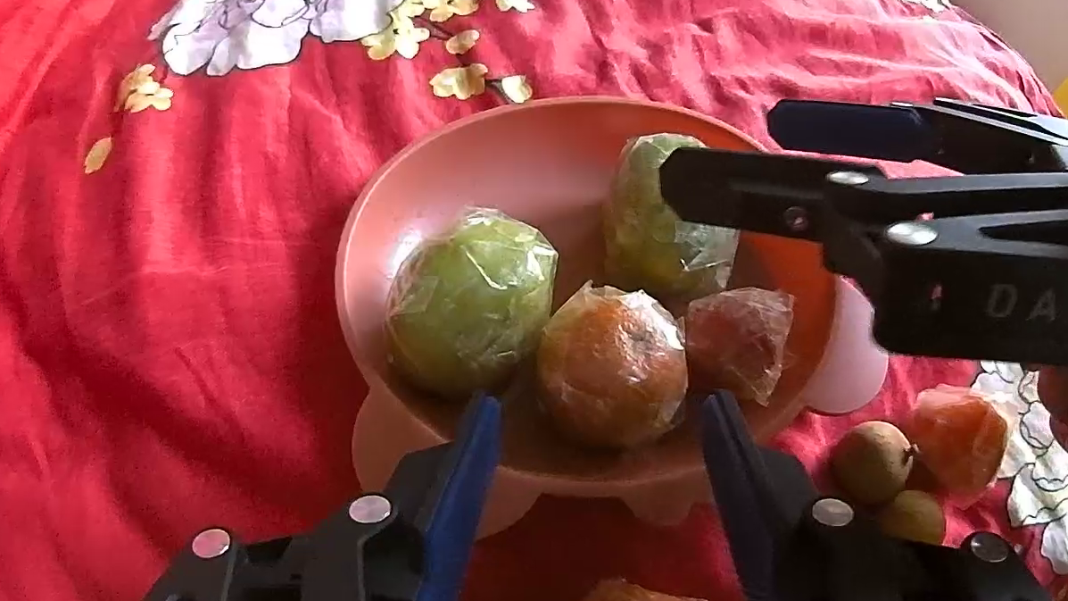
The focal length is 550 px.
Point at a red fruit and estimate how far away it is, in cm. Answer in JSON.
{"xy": [957, 436], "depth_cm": 14.3}
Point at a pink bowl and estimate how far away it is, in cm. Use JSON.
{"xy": [542, 162], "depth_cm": 18.7}
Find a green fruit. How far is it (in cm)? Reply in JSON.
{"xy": [467, 306], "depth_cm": 12.8}
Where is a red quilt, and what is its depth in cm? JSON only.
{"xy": [150, 89], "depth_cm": 16.5}
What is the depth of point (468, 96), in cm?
20.8
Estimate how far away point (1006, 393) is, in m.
0.176
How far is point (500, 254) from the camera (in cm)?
13.8
